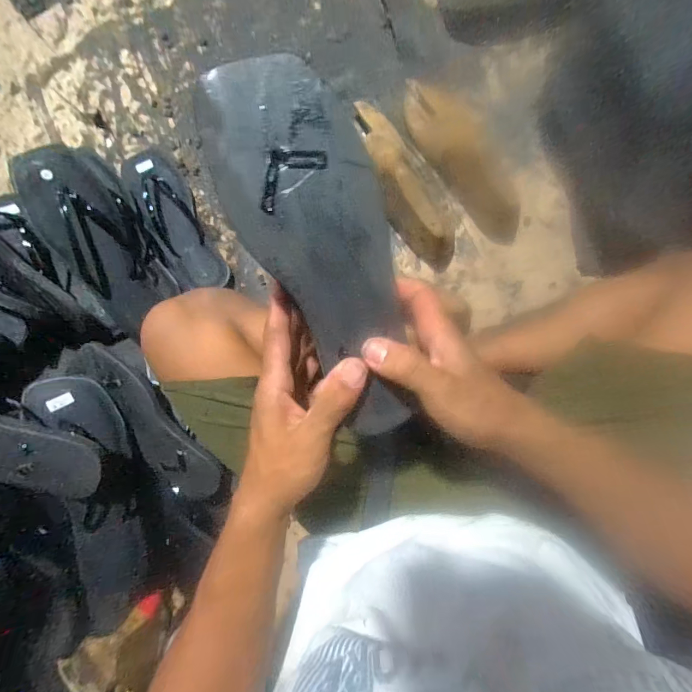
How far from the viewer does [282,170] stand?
211 mm

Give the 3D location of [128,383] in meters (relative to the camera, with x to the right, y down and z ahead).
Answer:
(-0.265, 0.046, 0.451)

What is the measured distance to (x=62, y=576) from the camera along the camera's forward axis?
485 millimetres

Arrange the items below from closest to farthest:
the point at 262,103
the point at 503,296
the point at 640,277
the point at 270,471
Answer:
the point at 262,103, the point at 270,471, the point at 640,277, the point at 503,296

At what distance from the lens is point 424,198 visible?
1.510 ft

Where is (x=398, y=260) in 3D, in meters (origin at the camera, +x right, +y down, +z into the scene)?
(0.076, -0.124, 0.536)

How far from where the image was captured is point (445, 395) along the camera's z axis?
23.6cm

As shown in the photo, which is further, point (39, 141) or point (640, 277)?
point (39, 141)

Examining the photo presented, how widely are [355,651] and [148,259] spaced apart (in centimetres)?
52.6

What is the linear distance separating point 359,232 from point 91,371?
394 mm

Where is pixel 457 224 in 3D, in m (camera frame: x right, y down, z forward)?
(0.158, -0.172, 0.525)

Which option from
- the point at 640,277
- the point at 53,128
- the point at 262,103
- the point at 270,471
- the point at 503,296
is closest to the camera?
the point at 262,103

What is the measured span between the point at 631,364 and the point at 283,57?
15.22 inches

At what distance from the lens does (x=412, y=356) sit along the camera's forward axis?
23.4 cm

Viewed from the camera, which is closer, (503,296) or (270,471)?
(270,471)

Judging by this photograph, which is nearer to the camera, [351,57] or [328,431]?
[328,431]

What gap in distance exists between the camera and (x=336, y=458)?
383 mm

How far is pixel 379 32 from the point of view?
1.718 feet

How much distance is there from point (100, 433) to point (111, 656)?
0.30 metres

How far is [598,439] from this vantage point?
1.211 feet

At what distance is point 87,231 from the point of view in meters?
0.46

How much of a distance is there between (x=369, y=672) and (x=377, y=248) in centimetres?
23.3

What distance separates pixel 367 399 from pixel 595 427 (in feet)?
0.86
